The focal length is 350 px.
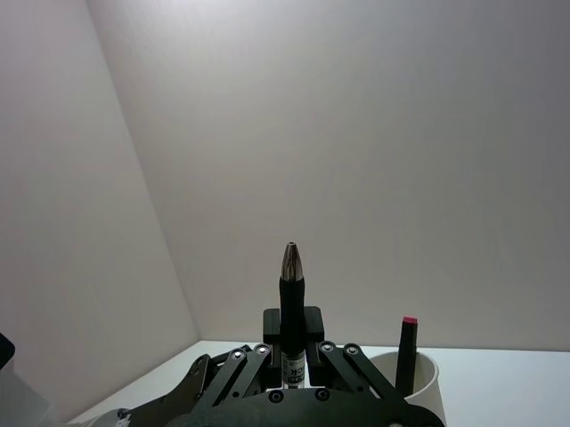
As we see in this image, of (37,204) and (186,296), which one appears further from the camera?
(186,296)

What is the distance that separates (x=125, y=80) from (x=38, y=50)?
0.592 feet

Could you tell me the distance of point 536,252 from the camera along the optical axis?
44.9 cm

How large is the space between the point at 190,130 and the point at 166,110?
0.284ft

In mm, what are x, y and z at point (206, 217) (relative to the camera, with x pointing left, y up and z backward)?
(178, -8, -816)

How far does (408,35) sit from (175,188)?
1.983 ft

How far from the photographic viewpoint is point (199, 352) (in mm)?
826

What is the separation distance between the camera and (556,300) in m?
0.450

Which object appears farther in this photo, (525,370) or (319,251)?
(319,251)

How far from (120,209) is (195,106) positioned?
0.308 metres

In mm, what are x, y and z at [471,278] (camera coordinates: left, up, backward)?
(-275, -95, -508)

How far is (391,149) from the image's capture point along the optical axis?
52.8 cm

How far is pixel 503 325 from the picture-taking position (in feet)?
1.633

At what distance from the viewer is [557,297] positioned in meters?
0.449

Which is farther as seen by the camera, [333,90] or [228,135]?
[228,135]

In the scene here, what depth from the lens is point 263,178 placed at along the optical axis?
683 mm

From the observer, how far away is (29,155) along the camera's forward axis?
699 millimetres

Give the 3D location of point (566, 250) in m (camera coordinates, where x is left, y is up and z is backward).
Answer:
(-0.351, -0.045, -0.430)

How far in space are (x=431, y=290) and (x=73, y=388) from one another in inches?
27.60

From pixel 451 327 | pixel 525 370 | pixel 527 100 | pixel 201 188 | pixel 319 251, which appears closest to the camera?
pixel 527 100

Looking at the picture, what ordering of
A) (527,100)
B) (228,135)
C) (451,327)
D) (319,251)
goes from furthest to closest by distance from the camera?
1. (228,135)
2. (319,251)
3. (451,327)
4. (527,100)

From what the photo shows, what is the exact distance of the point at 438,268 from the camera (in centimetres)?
53.2

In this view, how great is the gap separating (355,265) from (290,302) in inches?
19.09
